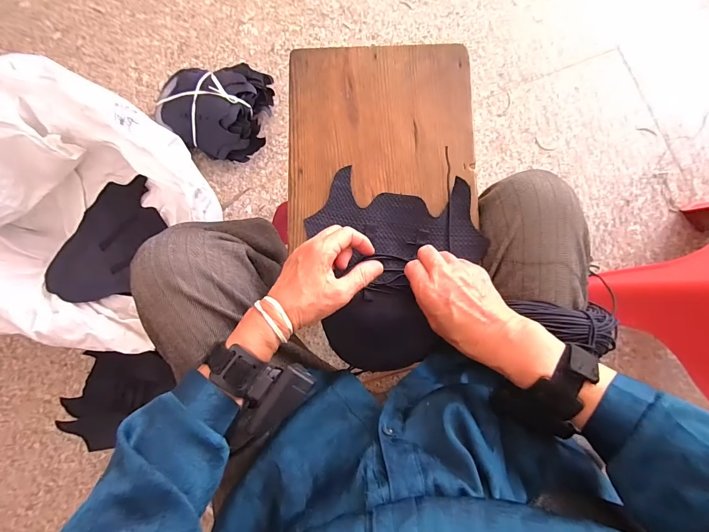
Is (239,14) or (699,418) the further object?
(239,14)

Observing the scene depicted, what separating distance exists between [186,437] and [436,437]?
219mm

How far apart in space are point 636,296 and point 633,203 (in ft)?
0.974

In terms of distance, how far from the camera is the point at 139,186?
0.607 m

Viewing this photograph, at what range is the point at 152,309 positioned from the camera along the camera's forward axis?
14.27 inches

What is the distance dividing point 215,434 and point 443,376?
24.3 centimetres

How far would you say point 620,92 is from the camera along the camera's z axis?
85.2 centimetres

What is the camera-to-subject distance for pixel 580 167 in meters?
0.828

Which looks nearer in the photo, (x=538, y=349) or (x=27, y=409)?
(x=538, y=349)

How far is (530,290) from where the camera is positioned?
0.369 meters

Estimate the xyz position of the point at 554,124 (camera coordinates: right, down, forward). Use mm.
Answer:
(492, -349, 843)

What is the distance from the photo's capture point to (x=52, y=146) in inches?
22.25

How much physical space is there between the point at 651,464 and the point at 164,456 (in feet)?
1.171

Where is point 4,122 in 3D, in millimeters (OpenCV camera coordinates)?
(-528, -216, 517)

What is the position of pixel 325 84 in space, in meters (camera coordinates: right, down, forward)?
(-0.037, -0.230, 0.435)

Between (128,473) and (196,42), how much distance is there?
99.1 centimetres

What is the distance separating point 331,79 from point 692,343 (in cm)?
69.9

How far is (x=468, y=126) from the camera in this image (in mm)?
423

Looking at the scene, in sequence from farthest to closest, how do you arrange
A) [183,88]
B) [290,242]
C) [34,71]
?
1. [183,88]
2. [34,71]
3. [290,242]

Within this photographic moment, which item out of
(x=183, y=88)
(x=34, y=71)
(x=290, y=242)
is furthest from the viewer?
(x=183, y=88)

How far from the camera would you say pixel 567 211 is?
369 mm

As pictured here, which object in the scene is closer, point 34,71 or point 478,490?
point 478,490

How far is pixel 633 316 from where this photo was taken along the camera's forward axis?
25.60 inches
